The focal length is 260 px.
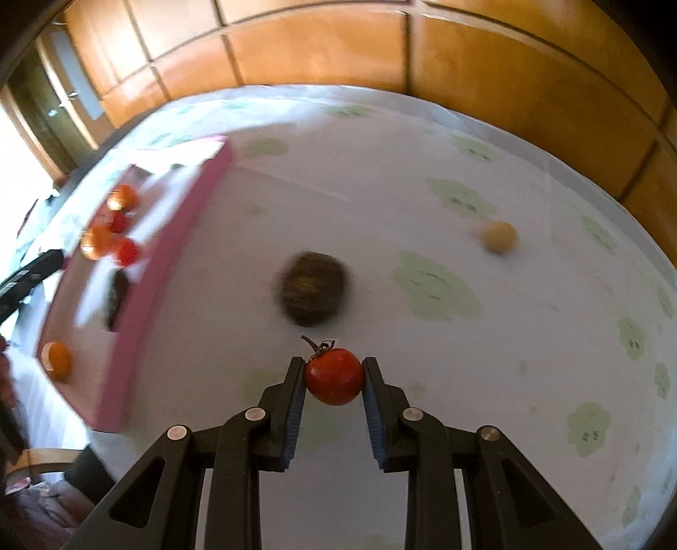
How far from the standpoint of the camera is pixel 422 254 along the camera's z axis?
17.7 cm

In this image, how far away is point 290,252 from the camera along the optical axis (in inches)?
7.28

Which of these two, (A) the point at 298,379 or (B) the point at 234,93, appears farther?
(B) the point at 234,93

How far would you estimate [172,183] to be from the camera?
0.804 ft

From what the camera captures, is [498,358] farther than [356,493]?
Yes

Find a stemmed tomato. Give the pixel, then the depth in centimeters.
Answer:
[335,375], 10.3 centimeters

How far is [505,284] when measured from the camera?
16.1cm

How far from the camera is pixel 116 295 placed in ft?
0.476

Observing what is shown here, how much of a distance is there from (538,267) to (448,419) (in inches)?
5.58

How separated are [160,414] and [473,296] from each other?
23.4 cm

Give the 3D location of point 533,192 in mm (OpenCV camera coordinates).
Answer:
(207, -107, 194)

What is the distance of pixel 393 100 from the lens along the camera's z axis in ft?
0.913

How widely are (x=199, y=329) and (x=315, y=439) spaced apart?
0.353ft

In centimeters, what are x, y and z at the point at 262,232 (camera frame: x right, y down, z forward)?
(-5.6, -5.0, 19.6)

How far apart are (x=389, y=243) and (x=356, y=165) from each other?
9.4 centimetres

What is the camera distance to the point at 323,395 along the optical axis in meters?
0.105

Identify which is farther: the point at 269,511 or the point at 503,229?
the point at 503,229

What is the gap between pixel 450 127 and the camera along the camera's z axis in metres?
0.243
